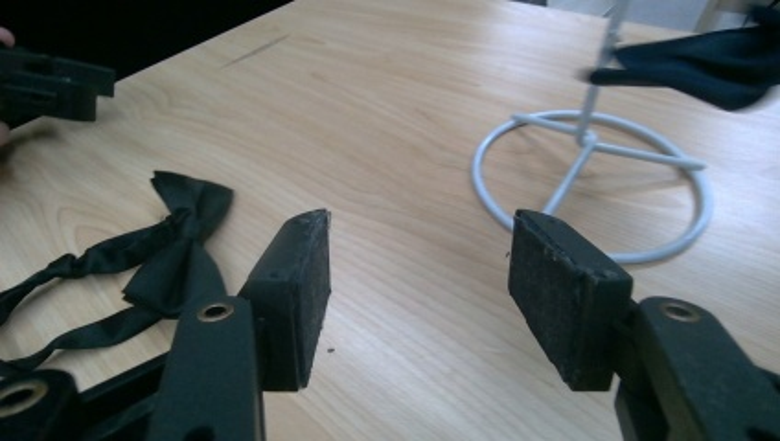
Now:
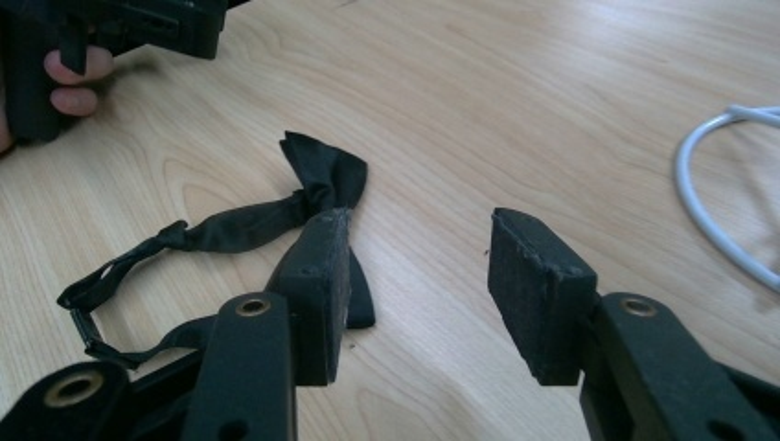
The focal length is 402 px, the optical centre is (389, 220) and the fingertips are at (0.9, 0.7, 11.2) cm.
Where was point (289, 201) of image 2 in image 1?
[160, 225]
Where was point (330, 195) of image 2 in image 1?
[191, 216]
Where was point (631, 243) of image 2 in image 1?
[434, 222]
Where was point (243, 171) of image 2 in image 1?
[130, 210]
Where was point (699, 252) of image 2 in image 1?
[481, 222]
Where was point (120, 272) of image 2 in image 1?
[10, 302]
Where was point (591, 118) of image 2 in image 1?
[416, 134]
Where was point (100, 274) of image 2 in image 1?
out of view
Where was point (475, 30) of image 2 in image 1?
[334, 75]
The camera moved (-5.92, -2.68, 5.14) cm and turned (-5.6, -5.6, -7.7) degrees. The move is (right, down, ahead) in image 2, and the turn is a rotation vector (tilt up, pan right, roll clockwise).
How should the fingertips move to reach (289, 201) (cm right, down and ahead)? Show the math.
In image 1: (160, 225)
Lens distortion: small
With the camera's turn undone = (160, 225) rotated by (5.6, 5.6, 7.7) degrees = (212, 159)
Parallax in x = 212 - 289 = -77 px
Pixels from centre = 212 - 389 = -177 px
Depth = (focal length × move right - pixels from centre × move ahead) / parallax = (402 × (-5.92) - (-177) × 5.14) / (-77) = (-2379.84 - (-909.78)) / (-77) = -1470.06 / (-77) = 19.1 cm
Right of the camera = (x - centre x) × depth / focal length = (289 - 389) × 19.1 / 402 = -4.8 cm
Down from the camera = (y - centre y) × depth / focal length = (201 - 220) × 19.1 / 402 = -0.9 cm
From the fingertips = (right, down, depth) - fingertips = (-4.8, -0.9, 19.1) - (0.9, 0.7, 11.2) = (-5.7, -1.6, 7.9) cm
Is that point where the fingertips would close? no
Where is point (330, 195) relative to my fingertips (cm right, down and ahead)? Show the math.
In image 1: (191, 216)
Lens distortion: small
With the camera's turn undone = (191, 216) rotated by (5.6, 5.6, 7.7) degrees = (241, 154)
Parallax in x = 241 - 330 = -89 px
Pixels from centre = 241 - 389 = -148 px
Depth = (focal length × move right - pixels from centre × move ahead) / parallax = (402 × (-5.92) - (-148) × 5.14) / (-89) = (-2379.84 - (-760.72)) / (-89) = -1619.12 / (-89) = 18.2 cm
Right of the camera = (x - centre x) × depth / focal length = (330 - 389) × 18.2 / 402 = -2.7 cm
Down from the camera = (y - centre y) × depth / focal length = (195 - 220) × 18.2 / 402 = -1.1 cm
From the fingertips = (right, down, depth) - fingertips = (-2.7, -1.1, 18.2) - (0.9, 0.7, 11.2) = (-3.6, -1.8, 7.0) cm
Is that point where the fingertips would close? no
